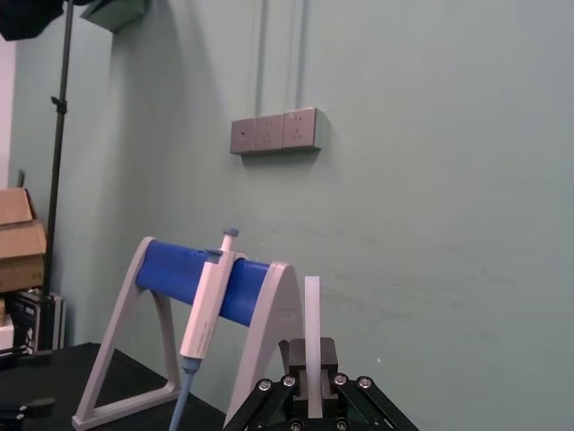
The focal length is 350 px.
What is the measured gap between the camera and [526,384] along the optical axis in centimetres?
55.3

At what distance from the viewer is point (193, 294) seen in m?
0.44

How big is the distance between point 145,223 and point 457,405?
3.459ft

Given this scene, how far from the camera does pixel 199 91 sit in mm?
1088

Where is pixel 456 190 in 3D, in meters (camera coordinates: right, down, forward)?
(0.299, -0.055, 0.631)

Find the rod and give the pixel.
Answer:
(311, 313)

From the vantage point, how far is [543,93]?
564mm

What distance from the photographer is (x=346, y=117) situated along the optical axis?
2.539 feet

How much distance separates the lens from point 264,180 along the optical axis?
90.7 centimetres

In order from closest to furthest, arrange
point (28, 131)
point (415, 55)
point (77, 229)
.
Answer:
point (415, 55)
point (77, 229)
point (28, 131)

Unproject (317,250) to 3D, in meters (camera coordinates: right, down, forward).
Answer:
(0.060, 0.065, 0.798)

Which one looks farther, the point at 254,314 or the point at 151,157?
the point at 151,157

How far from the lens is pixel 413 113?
2.253ft

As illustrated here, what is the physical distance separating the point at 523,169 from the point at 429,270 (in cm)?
23.0

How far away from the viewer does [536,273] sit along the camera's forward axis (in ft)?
1.82

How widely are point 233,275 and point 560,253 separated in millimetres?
497

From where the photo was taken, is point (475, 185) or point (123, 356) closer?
point (475, 185)

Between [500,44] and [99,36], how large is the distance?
5.243 ft
